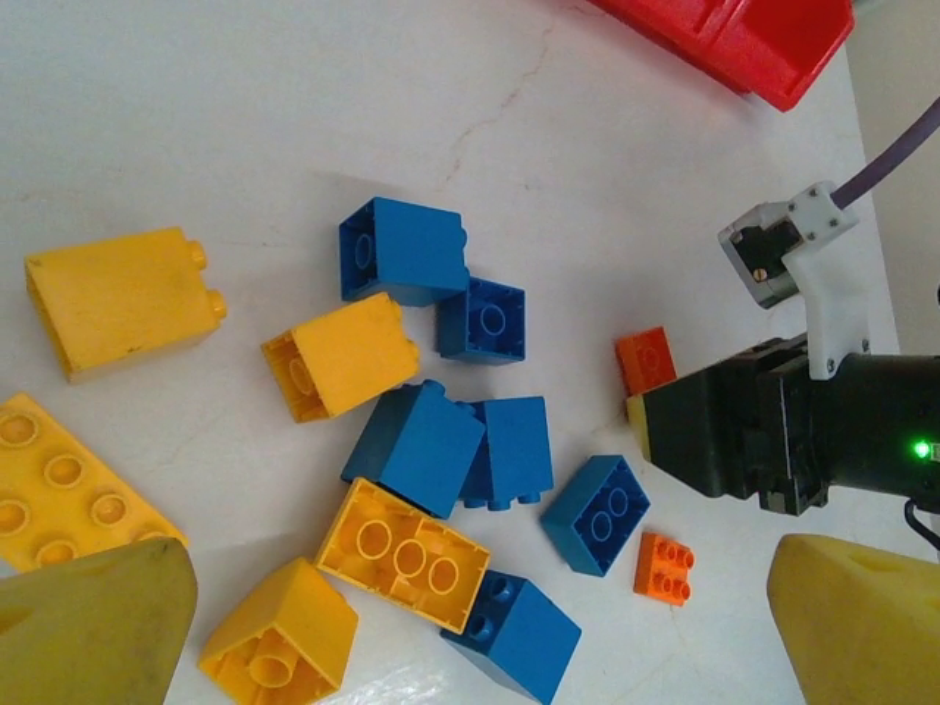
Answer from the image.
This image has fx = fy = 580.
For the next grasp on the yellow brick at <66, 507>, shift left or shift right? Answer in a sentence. The yellow brick at <66, 507> is positioned to the gripper's left.
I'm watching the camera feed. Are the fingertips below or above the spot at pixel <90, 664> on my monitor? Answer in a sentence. In the camera image, the fingertips are above the spot at pixel <90, 664>.
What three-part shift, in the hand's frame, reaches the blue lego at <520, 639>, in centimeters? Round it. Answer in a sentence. Your fingertips get to the blue lego at <520, 639> if you move the hand 2 cm right, 12 cm down and 8 cm forward.
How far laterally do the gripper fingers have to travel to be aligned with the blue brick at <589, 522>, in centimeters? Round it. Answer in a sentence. Lining my fingers up with the blue brick at <589, 522> takes a sideways move of 5 cm right.
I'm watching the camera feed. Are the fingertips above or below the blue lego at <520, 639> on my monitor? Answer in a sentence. The fingertips appear above the blue lego at <520, 639> in the image.
